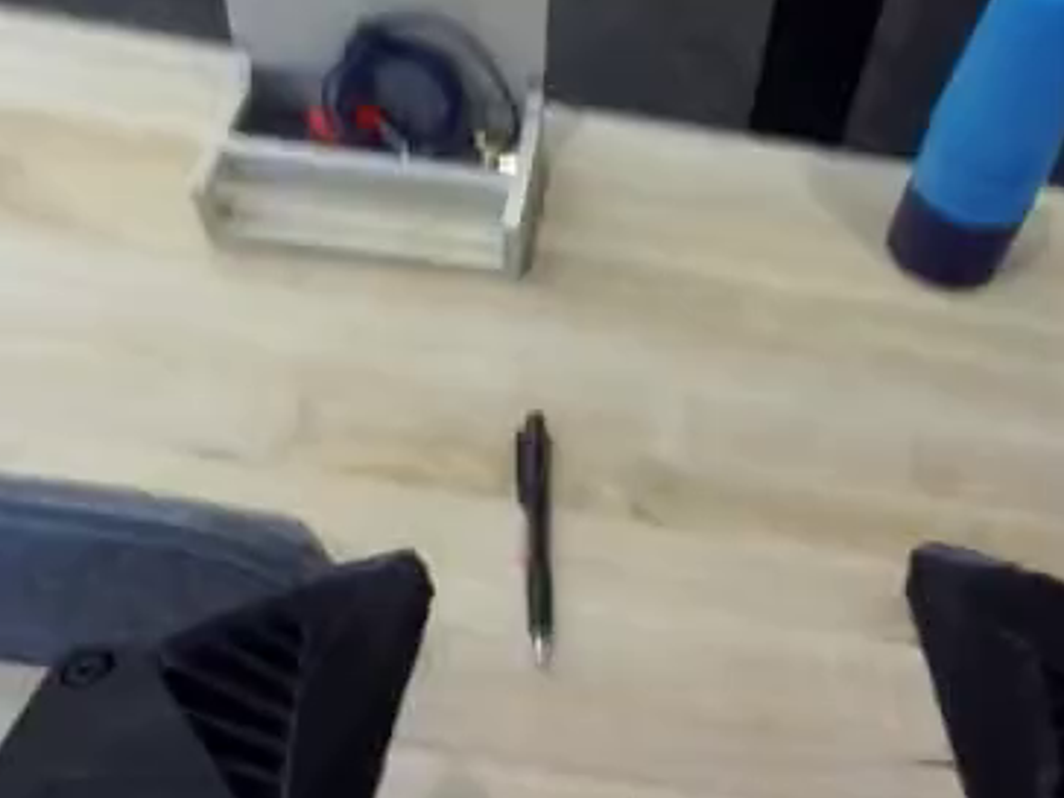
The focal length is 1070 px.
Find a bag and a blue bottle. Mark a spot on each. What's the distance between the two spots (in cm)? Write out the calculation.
Bag: at (10, 553), depth ~ 41.9 cm
Blue bottle: at (1001, 121), depth ~ 56.3 cm
Offset across the image ~ 48.7 cm
Depth offset = 56.3 - 41.9 = 14.4 cm
Straight-line distance = sqrt(offset across the image**2 + depth offset**2) = sqrt(48.7**2 + 14.4**2) = 50.8 cm
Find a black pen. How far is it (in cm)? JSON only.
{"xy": [536, 536], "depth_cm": 53.3}
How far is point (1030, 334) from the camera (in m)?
0.652
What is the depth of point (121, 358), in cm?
57.1
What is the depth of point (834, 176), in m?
0.707
